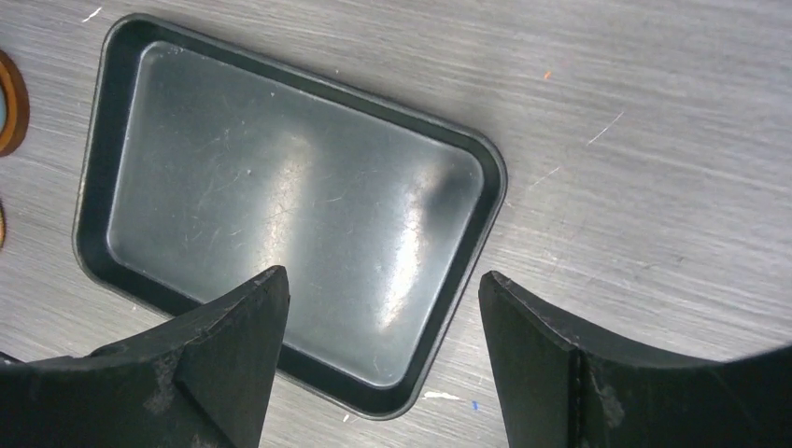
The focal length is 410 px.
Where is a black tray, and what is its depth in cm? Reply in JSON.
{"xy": [260, 168], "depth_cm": 33.9}
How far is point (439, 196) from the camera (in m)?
0.309
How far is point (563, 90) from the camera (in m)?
0.278
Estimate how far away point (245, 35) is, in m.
0.324
